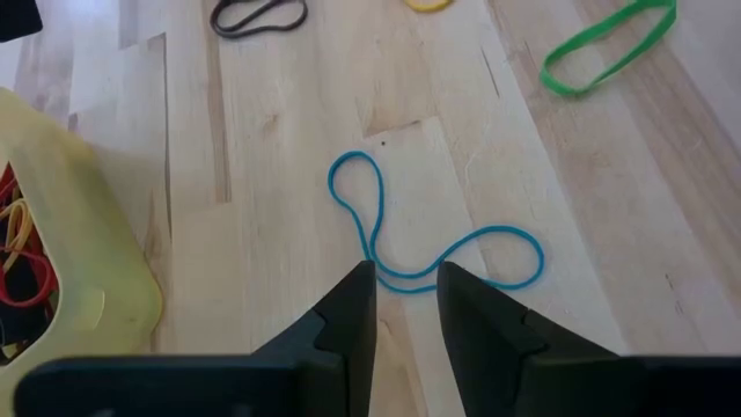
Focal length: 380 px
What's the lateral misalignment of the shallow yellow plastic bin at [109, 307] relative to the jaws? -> left by 136 millimetres
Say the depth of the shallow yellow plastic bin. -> 176 millimetres
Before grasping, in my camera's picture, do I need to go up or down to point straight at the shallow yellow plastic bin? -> down
